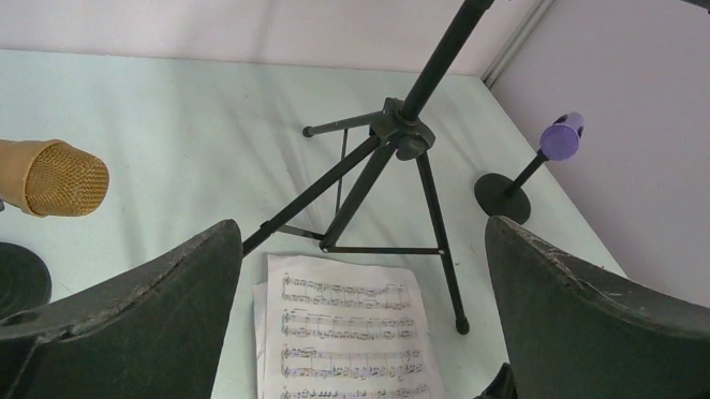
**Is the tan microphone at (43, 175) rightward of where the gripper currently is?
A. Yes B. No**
B. No

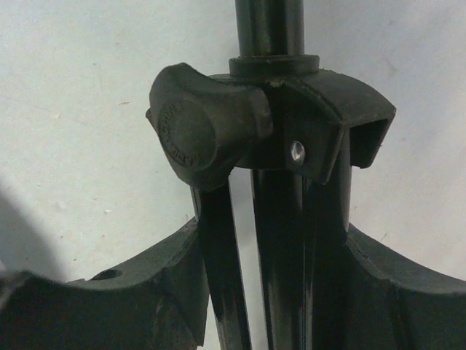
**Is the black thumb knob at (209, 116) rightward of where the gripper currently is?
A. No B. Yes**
A. No

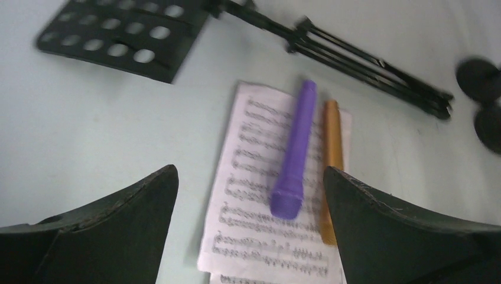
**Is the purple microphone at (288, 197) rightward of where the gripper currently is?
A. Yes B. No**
A. Yes

